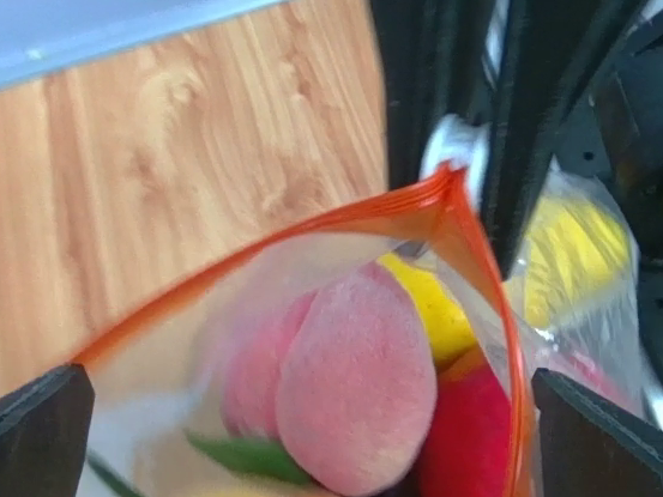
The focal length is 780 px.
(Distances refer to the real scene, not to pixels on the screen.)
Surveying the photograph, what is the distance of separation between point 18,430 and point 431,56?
82 mm

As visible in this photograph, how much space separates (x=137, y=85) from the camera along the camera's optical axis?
0.548 meters

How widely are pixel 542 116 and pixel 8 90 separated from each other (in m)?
0.521

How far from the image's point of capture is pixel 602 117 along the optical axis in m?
0.380

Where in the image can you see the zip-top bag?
(571, 265)

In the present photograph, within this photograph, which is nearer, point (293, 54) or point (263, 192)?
point (263, 192)

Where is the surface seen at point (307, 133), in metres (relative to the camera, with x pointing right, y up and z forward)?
(-0.016, 0.075, 0.518)

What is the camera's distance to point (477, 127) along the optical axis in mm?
132

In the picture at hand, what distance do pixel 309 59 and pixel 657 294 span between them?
0.273m

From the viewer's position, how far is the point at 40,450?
12.0cm

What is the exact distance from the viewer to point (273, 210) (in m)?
0.495

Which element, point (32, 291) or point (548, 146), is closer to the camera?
point (548, 146)

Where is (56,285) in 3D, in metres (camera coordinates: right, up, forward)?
(-0.174, -0.024, 0.488)

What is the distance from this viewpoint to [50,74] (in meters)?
0.560

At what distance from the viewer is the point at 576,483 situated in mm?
121

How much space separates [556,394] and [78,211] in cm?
43.1

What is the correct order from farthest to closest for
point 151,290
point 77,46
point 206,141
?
1. point 77,46
2. point 206,141
3. point 151,290

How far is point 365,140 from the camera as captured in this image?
0.511 meters
